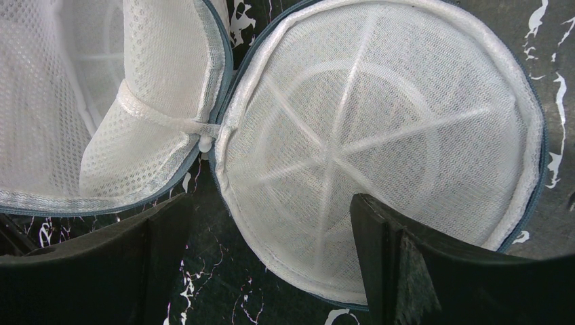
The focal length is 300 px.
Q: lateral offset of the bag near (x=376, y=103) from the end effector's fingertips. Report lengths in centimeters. right: 5.1
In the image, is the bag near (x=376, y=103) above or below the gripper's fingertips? above
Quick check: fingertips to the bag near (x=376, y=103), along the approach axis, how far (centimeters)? 2.9
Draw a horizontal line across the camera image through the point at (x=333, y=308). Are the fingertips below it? no
